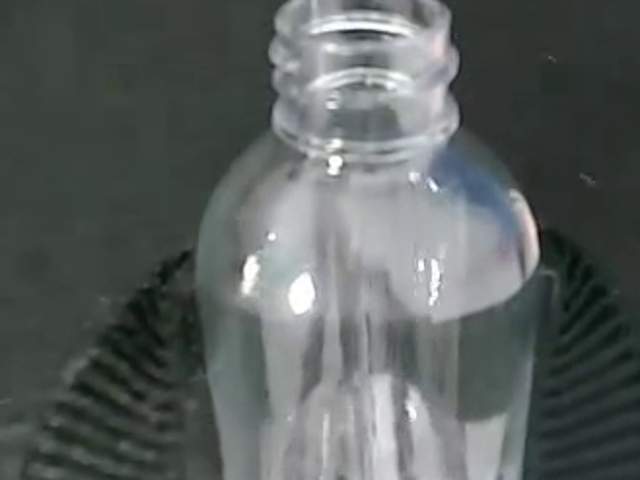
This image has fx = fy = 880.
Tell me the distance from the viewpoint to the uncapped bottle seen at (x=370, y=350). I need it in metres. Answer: 0.11
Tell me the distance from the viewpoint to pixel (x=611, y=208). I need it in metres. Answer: 0.18
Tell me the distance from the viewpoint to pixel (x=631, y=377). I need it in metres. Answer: 0.10
